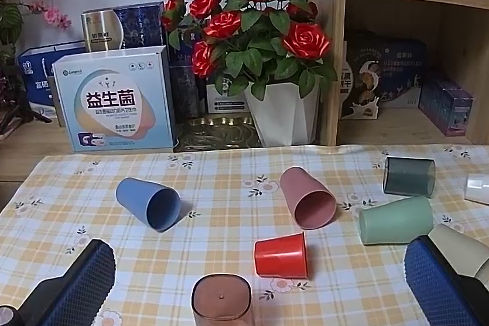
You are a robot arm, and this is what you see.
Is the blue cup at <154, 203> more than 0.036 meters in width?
yep

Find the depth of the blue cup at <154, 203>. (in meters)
roughly 0.558 meters

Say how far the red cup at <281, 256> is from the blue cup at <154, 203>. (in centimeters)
roughly 23.5 centimeters

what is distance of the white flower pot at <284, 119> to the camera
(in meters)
roughly 0.723 meters

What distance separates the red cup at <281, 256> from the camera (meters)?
roughly 0.435 meters

